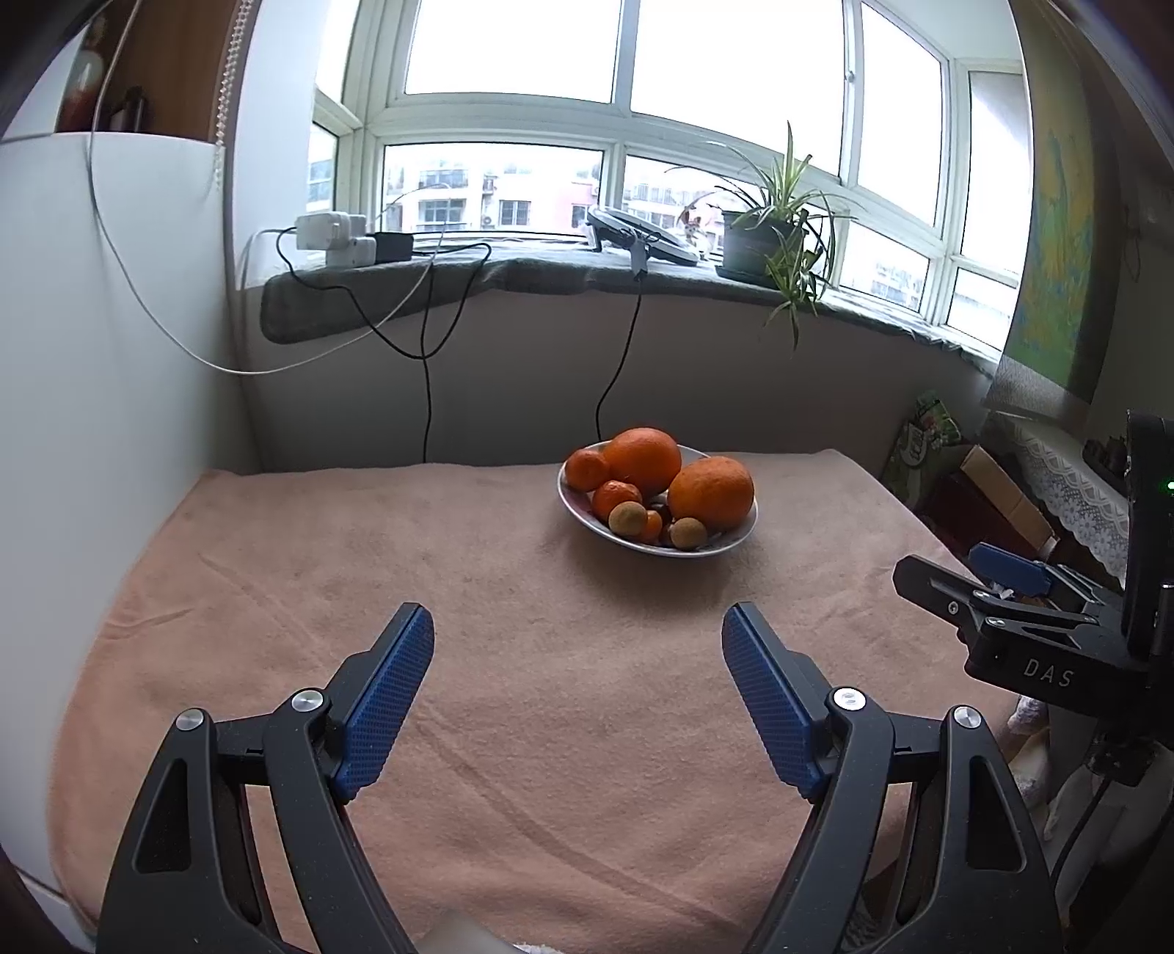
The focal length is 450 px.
Query: Using a depth slice that isolates whichever of the potted plant seen at x=780, y=243 and the bumpy orange seen at x=715, y=488 is nearer, would the slice contain the bumpy orange seen at x=715, y=488?
A) yes
B) no
Result: A) yes
Query: Would `dist(the bumpy orange seen at x=715, y=488) > dist(the windowsill seen at x=527, y=266)` evaluate to true, with dist measured from the camera?
A) yes
B) no
Result: B) no
Query: If the windowsill seen at x=527, y=266 tows the bumpy orange seen at x=715, y=488 behind it, which way is the pair heading in the image, right or left?
A) left
B) right
Result: A) left
Query: If you widened the canvas to add room next to the windowsill seen at x=527, y=266 on the side away from the potted plant seen at x=780, y=243, which edge would you extend, right or left?
A) right
B) left
Result: B) left
